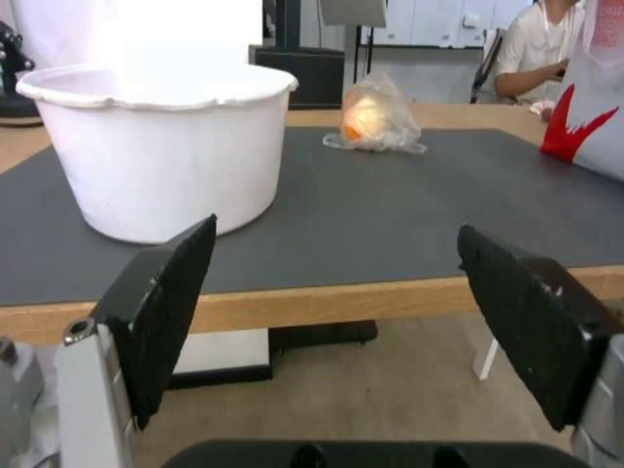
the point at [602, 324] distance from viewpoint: 0.07 metres
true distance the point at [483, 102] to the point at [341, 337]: 1.65 metres
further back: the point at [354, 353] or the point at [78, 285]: the point at [354, 353]
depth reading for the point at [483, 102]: 2.13 metres
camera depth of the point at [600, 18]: 0.40 metres
